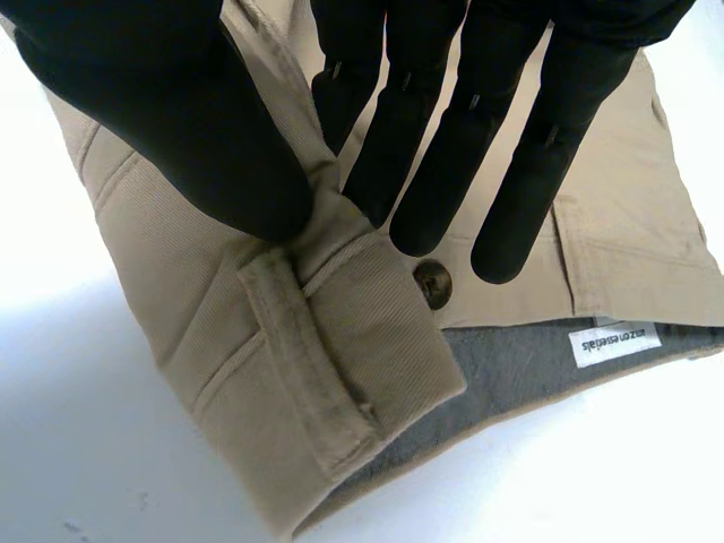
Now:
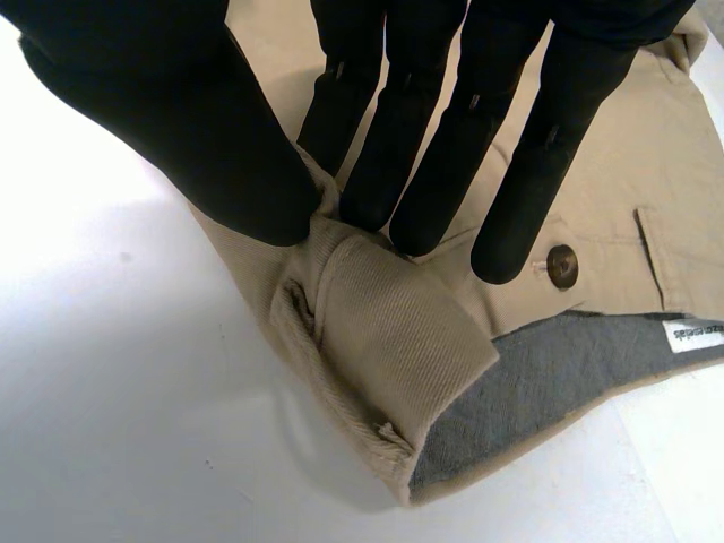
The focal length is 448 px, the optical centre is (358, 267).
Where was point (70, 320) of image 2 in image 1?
[77, 308]
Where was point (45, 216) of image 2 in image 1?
[51, 216]
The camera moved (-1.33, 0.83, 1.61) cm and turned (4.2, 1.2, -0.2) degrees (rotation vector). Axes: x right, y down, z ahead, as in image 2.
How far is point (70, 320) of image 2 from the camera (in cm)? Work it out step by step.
Match in image 1: (77, 308)
Lens distortion: small
With the camera's turn undone = (77, 308) rotated by (-4.2, -1.2, 0.2) degrees = (61, 341)
Parallax in y = 341 - 320 = 21 px
Pixels from centre = 341 - 267 = 74 px
Depth = (focal length * move down - pixels from centre * move ahead) / parallax = (448 * 0.83 - 74 * 1.61) / 21 = (371.84 - 119.14) / 21 = 252.7 / 21 = 12.0 cm
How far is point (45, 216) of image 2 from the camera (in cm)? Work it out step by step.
Match in image 1: (51, 216)
Lens distortion: small
With the camera's turn undone = (51, 216) rotated by (-4.2, -1.2, 0.2) degrees = (39, 247)
Parallax in y = 247 - 216 = 31 px
Pixels from centre = 247 - 267 = -20 px
Depth = (focal length * move down - pixels from centre * move ahead) / parallax = (448 * 0.83 - (-20) * 1.61) / 31 = (371.84 - (-32.2)) / 31 = 404.04 / 31 = 13.0 cm
